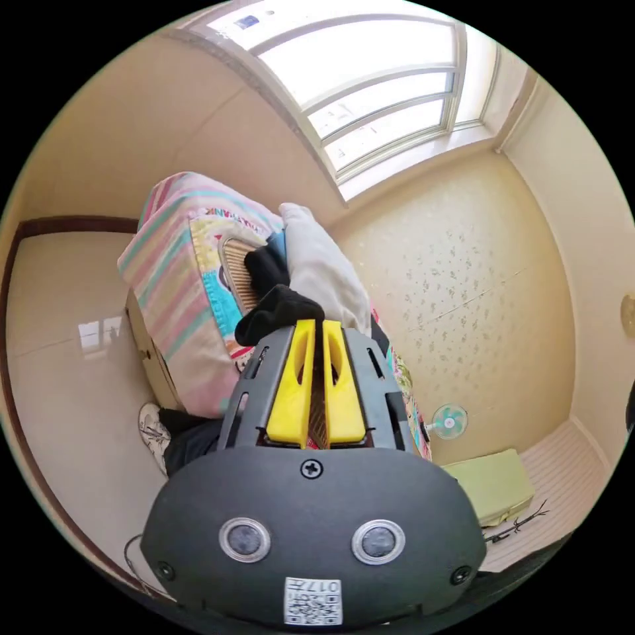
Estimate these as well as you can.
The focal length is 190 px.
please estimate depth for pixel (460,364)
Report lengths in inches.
about 62.1 in
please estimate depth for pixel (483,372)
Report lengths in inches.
about 58.6 in
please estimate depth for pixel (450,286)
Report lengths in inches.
about 59.4 in
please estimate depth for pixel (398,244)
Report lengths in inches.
about 62.9 in
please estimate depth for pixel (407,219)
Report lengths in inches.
about 59.4 in
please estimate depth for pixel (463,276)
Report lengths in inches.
about 56.7 in
